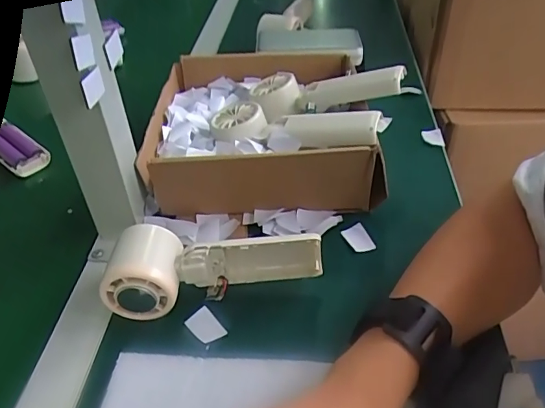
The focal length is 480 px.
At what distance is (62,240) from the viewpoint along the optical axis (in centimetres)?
71.5

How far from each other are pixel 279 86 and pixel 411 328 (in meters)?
0.300

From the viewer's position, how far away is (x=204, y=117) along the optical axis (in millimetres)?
505

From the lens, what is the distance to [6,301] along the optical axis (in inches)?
28.48

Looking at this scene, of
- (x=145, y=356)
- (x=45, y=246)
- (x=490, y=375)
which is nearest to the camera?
(x=490, y=375)

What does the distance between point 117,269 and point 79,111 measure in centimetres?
12.1

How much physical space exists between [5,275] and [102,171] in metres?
0.429

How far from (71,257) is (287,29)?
0.459 metres

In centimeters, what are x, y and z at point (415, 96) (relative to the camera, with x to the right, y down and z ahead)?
(18.6, -13.9, 62.6)

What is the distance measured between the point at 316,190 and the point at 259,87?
0.485 feet

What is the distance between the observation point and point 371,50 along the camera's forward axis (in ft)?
2.445

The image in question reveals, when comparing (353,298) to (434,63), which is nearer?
(353,298)

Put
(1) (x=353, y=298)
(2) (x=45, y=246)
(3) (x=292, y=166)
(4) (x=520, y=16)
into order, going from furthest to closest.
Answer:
(2) (x=45, y=246)
(4) (x=520, y=16)
(3) (x=292, y=166)
(1) (x=353, y=298)

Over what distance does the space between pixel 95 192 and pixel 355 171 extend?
22.4cm

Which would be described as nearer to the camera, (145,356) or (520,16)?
(145,356)

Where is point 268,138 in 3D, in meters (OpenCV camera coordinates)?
(-0.003, -0.062, 0.454)

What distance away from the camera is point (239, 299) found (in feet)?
1.248

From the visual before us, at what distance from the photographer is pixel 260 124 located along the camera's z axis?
46.4 centimetres

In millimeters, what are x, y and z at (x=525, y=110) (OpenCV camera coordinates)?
(383, -142, 728)

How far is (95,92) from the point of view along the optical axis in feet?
1.126

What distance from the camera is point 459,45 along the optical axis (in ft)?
2.522

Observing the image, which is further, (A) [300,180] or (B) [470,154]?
(B) [470,154]

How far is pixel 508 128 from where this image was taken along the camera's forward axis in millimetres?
742
